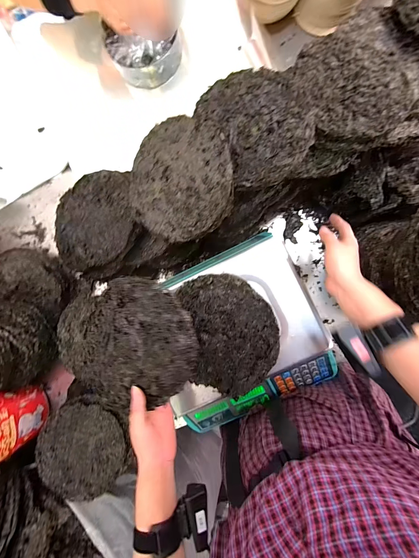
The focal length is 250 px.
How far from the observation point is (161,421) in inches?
14.91

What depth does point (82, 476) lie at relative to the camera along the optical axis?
55.1cm

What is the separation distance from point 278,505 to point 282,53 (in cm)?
89.9

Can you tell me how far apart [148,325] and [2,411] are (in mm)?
485

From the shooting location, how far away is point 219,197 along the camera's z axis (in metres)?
0.401

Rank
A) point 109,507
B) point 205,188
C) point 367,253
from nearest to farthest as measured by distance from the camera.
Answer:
point 205,188 → point 367,253 → point 109,507

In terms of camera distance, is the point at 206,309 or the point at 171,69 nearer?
the point at 206,309

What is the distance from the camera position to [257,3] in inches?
22.79

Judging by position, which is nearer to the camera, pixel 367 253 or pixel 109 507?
pixel 367 253

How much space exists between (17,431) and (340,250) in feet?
2.581

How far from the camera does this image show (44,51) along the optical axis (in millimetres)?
734

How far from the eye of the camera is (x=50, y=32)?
2.255 feet

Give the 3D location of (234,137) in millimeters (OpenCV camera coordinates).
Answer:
(42, -237, 412)

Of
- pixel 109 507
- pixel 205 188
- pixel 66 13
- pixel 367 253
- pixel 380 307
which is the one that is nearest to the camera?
pixel 380 307

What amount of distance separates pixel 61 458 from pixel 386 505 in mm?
627

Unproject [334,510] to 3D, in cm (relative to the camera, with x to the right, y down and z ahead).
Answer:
(11.4, 21.1, 22.4)

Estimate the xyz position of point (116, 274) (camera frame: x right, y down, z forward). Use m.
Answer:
(-0.234, -0.010, 0.618)

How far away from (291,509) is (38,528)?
0.567 metres

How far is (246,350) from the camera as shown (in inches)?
17.11

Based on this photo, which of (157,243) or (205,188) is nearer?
(205,188)

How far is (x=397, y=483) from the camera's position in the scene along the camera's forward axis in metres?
0.234

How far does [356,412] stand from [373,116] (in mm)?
489

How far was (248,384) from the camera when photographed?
438 mm
